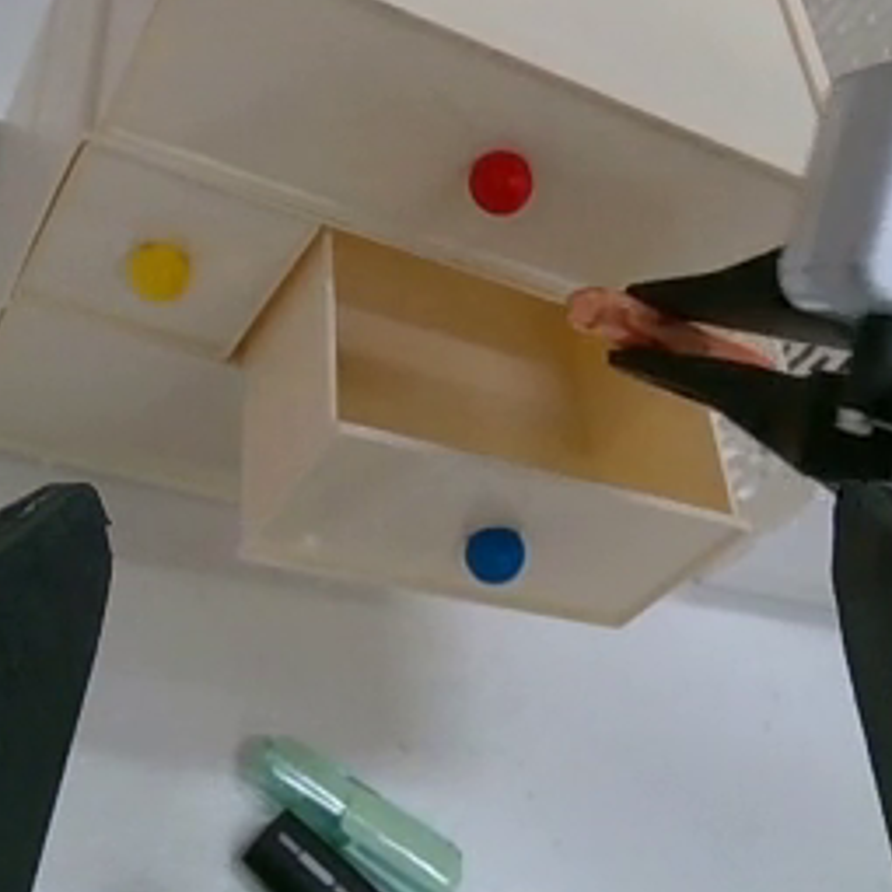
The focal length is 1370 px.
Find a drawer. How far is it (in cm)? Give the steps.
Location: (610, 491)
Endpoints: (251, 389), (722, 475)
Size in the image = √((722 − 251)² + (475 − 389)²) = 479 px
Real size ≈ 15.9 cm
Distance from the camera = focal length × real size ÷ size in the image = 1370 × 15.9 ÷ 479 = 45.5 cm
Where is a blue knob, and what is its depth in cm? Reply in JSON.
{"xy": [491, 550], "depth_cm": 42.6}
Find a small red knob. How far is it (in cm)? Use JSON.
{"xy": [498, 183], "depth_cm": 40.1}
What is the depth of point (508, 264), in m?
0.439
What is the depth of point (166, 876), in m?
0.436
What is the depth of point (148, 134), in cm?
38.4
